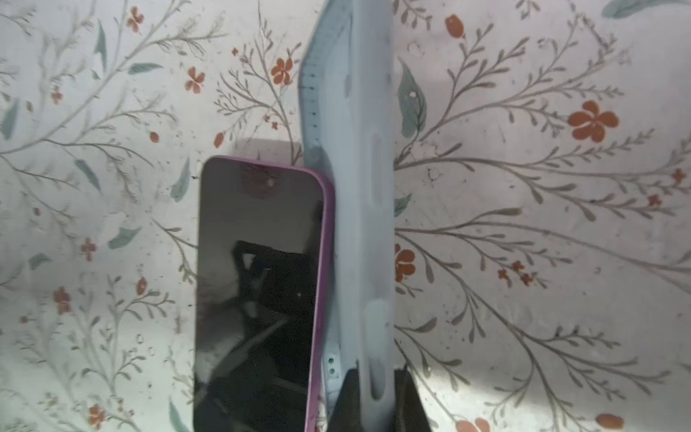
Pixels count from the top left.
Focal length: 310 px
(1) Quick one: depth of pixel (474,200)? Give it in centimeters. Number only.
Solution: 12.1
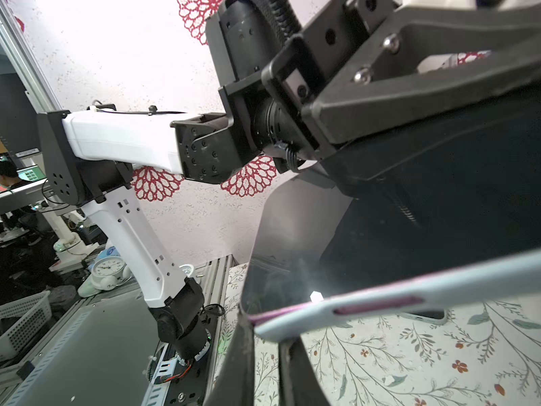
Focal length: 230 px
(2) Quick one: depth of pixel (479,91)? Give it in centimeters. Number only.
Solution: 6.8
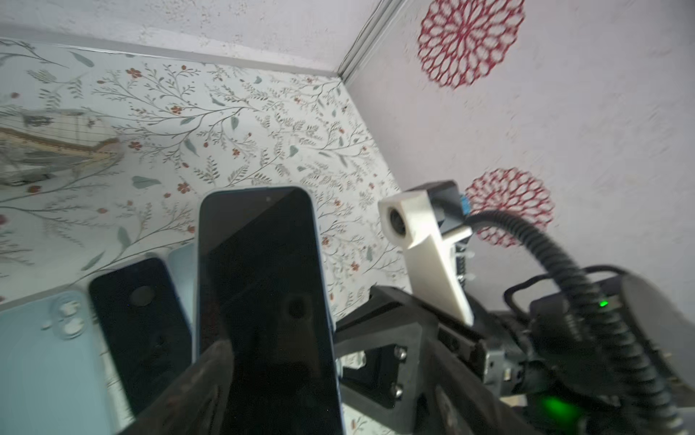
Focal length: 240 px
(3) Quick one: depth of pixel (207,176)? Give it in centimeters. Number only.
Solution: 37.1
